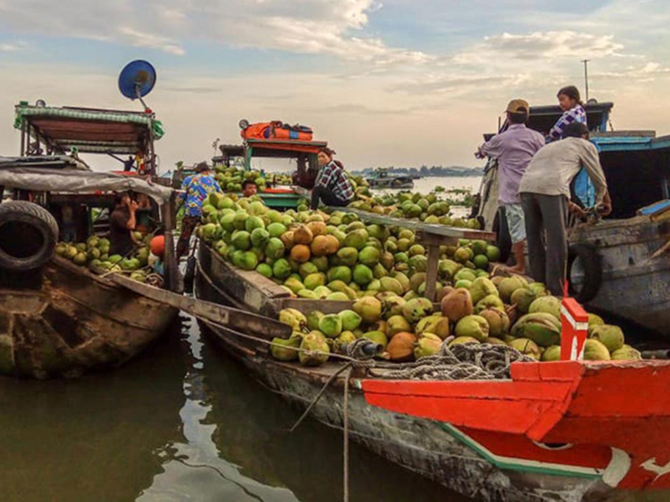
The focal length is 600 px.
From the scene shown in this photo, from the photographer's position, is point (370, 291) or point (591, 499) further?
point (370, 291)

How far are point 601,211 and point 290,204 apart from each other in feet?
17.6

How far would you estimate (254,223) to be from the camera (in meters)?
5.51

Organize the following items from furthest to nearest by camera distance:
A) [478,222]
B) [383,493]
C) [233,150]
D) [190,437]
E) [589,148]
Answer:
[233,150] > [478,222] > [589,148] > [190,437] > [383,493]

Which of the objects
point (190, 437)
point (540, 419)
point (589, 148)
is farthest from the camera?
point (589, 148)

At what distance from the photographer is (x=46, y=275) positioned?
15.2 feet

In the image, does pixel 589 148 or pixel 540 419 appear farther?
pixel 589 148

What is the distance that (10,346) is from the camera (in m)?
4.70

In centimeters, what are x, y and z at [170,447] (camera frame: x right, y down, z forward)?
(-120, 143, 430)

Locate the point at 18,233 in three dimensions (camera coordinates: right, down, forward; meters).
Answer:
(-2.54, -0.14, 4.68)

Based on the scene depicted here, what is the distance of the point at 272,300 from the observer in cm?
445

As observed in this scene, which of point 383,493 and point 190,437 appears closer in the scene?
point 383,493

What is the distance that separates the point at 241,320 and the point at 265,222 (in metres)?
1.56

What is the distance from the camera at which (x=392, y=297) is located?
4435mm

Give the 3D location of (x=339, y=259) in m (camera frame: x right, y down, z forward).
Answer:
(0.03, 0.08, 5.18)

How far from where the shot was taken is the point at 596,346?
11.5 feet

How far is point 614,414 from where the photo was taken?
2.41 m

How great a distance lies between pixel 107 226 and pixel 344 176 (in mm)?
3756

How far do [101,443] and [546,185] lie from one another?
4.08 m

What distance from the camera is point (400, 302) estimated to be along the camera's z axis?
4344 mm

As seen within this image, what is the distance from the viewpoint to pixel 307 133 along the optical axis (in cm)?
1204

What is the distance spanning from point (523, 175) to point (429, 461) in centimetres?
338

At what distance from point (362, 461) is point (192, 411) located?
176 cm
